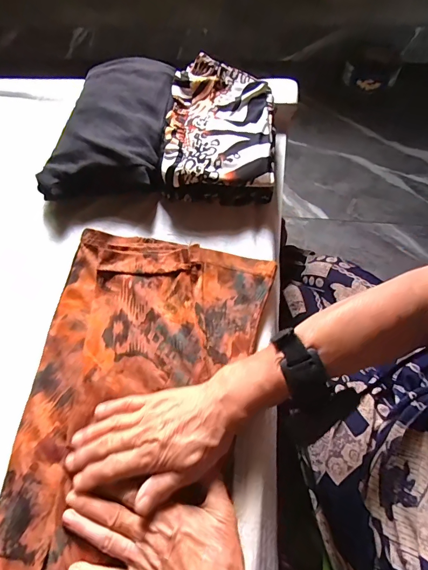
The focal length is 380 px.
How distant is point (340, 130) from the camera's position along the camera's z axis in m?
1.476

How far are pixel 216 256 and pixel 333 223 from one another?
0.803 metres

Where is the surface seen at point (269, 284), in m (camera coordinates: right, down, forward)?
(0.065, -0.001, 0.441)

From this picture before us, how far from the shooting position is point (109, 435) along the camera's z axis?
1.183 feet

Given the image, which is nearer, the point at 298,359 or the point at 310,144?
the point at 298,359

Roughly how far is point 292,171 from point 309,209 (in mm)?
206

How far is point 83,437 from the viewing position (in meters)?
0.378

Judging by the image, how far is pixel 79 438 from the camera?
1.242 feet

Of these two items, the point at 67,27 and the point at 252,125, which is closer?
the point at 252,125

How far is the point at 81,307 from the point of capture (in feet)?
1.479

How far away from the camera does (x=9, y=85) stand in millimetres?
695

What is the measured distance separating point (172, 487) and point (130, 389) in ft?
0.351

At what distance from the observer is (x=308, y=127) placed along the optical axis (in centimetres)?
143.4

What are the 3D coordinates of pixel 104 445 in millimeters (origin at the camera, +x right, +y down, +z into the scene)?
(-101, 148, 355)

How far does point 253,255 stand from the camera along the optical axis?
492mm

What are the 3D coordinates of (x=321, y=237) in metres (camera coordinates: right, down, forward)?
(0.322, -0.146, 1.128)

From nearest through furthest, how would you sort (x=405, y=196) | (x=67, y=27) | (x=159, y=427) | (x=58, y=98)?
(x=159, y=427)
(x=58, y=98)
(x=405, y=196)
(x=67, y=27)

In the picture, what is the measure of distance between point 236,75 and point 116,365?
483mm

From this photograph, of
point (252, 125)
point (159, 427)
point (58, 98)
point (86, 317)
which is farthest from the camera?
point (58, 98)

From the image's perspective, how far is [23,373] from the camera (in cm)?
44.2

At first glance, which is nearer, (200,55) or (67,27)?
(200,55)

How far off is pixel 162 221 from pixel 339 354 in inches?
11.50

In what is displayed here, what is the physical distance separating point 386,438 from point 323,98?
5.082ft
